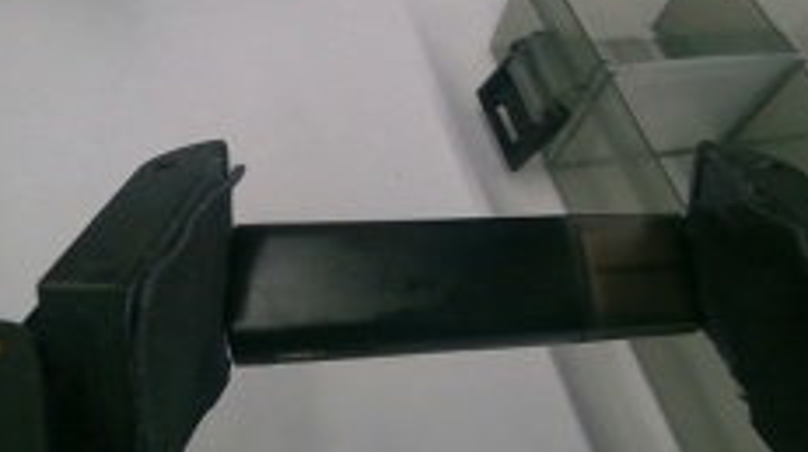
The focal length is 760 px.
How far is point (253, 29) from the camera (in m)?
0.222
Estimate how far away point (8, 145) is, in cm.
18.1
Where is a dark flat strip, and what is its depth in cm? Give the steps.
Position in the image: (445, 285)
Opposite edges: (228, 295), (689, 280)
Size in the image = sqrt((689 - 228)**2 + (295 - 280)**2) = 461 px
Physical size ~ 5.2 cm
Distance from the camera = focal length * physical size / size in the image = 760 * 5.2 / 461 = 8.6 cm
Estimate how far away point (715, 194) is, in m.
0.084
